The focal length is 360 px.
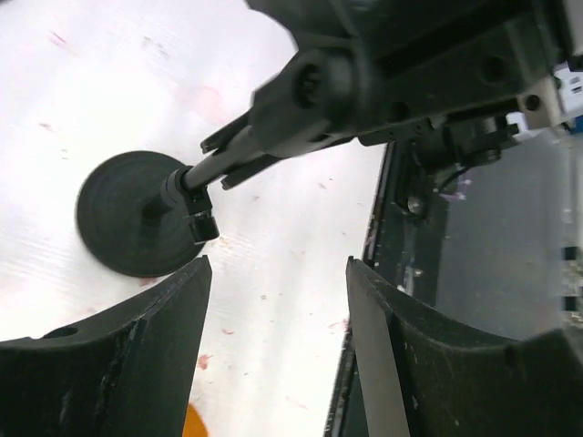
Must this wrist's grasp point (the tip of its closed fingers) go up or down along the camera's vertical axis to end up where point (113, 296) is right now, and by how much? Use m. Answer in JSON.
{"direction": "down", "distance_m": 0.044}

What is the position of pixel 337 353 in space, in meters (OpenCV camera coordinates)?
(0.050, 0.152, 0.412)

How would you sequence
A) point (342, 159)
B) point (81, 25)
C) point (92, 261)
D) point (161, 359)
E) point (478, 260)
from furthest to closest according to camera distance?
point (478, 260) > point (342, 159) > point (81, 25) > point (92, 261) > point (161, 359)

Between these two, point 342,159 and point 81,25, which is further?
point 342,159

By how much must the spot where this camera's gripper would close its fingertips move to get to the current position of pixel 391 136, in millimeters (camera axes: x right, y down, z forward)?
(54, -61, 26)

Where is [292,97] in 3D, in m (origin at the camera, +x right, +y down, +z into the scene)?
(0.000, -0.046, 0.132)

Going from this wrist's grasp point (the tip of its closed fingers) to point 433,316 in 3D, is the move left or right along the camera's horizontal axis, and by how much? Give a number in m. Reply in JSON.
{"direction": "right", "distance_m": 0.040}

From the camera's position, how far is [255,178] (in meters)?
0.40

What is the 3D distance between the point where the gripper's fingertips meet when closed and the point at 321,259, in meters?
0.28

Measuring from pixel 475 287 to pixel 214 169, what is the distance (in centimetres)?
53.9

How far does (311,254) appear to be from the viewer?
418mm

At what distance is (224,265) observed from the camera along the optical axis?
35.9 cm

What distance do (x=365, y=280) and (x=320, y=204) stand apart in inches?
12.78

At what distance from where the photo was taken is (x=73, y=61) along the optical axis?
0.32 metres

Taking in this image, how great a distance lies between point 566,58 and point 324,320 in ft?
1.14

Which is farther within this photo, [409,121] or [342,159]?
[342,159]

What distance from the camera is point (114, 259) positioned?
301mm

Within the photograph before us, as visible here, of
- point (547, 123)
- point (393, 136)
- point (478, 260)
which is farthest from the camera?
point (478, 260)

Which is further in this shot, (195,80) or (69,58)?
(195,80)

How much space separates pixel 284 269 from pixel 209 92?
209 millimetres

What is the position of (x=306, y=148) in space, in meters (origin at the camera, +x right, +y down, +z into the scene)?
(0.005, -0.030, 0.143)

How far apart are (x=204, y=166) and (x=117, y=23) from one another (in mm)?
275

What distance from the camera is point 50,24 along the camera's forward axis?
31.2 cm

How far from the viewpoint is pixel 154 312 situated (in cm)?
9.0

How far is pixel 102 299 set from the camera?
29.7cm

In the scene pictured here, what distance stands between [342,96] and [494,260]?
0.60 m

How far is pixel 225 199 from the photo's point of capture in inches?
14.64
